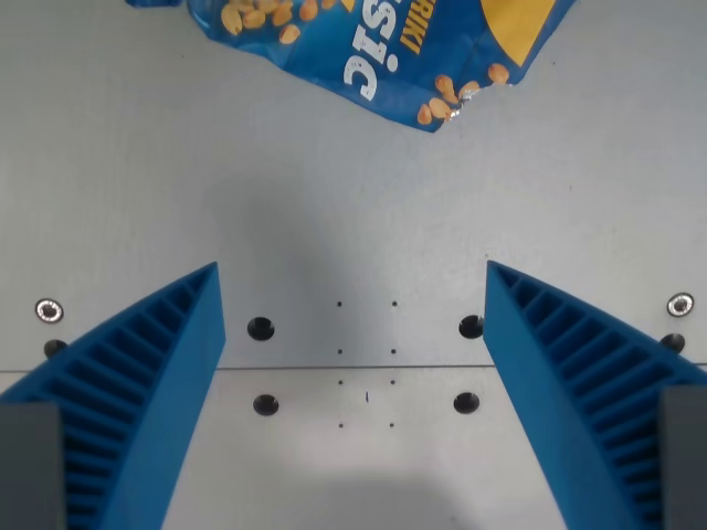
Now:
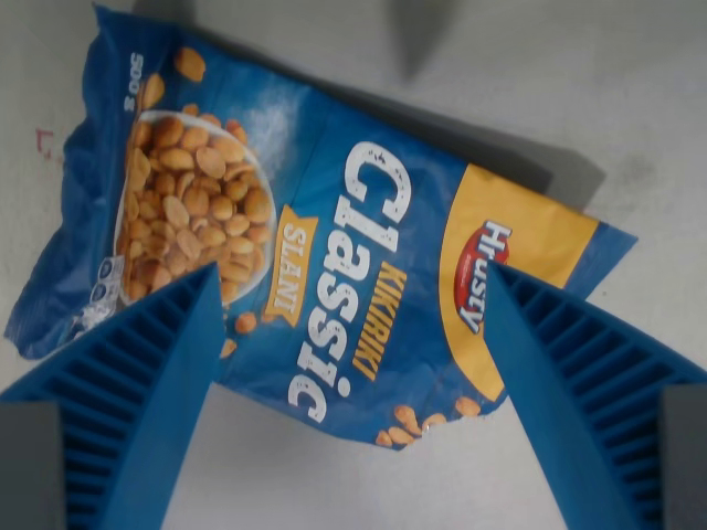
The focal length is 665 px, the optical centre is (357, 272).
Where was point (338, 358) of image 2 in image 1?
[388, 37]
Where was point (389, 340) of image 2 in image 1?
[432, 15]
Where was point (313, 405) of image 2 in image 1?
[365, 83]
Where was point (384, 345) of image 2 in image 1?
[428, 20]
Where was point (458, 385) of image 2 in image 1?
[491, 52]
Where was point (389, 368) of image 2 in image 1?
[432, 40]
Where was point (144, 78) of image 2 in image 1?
out of view
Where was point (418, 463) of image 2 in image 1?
[450, 165]
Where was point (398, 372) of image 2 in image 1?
[439, 44]
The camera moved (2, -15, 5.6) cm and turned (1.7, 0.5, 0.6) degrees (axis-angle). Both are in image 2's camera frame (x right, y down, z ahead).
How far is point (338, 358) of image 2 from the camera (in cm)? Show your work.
Same point in image 1: (388, 37)
Lens distortion: small
With the camera's turn undone = (388, 37) rotated by (-1.7, -0.5, -0.6) degrees = (380, 59)
Parallax in y = 59 - 358 = -299 px
Pixels from centre = 59 - 272 = -213 px
Depth = (focal length × move down - pixels from centre × move ahead) / parallax = (665 × (-15) - (-213) × 5.6) / (-299) = (-9975 - (-1192.8)) / (-299) = -8782.2 / (-299) = 29.4 cm
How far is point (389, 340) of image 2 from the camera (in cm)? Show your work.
Same point in image 1: (432, 15)
Lens distortion: small
With the camera's turn undone = (432, 15) rotated by (-1.7, -0.5, -0.6) degrees = (423, 37)
Parallax in y = 37 - 340 = -303 px
Pixels from centre = 37 - 272 = -235 px
Depth = (focal length × move down - pixels from centre × move ahead) / parallax = (665 × (-15) - (-235) × 5.6) / (-303) = (-9975 - (-1316)) / (-303) = -8659 / (-303) = 28.6 cm
